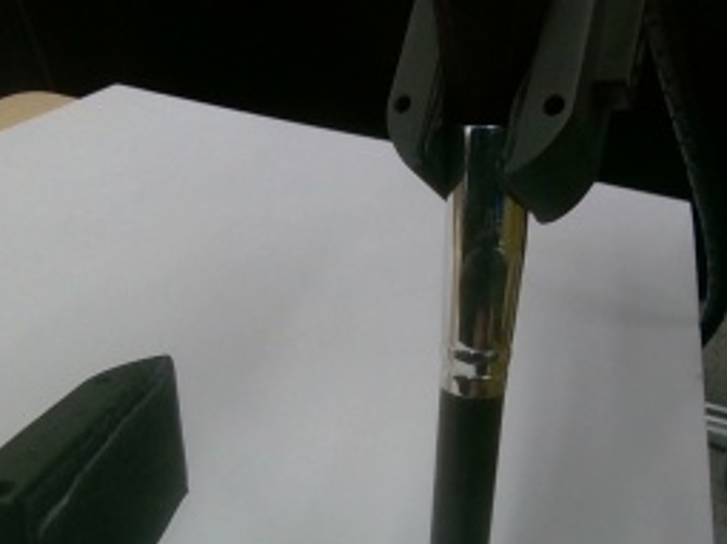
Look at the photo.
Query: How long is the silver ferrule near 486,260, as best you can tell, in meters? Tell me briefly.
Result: Judging from the image, the silver ferrule near 486,260 is about 0.043 meters long.
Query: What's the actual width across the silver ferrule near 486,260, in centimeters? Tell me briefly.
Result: The estimated width of the silver ferrule near 486,260 is 1.1 centimeters.
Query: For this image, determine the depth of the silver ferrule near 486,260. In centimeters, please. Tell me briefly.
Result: In this image, the depth of the silver ferrule near 486,260 is roughly 9.6 centimeters.
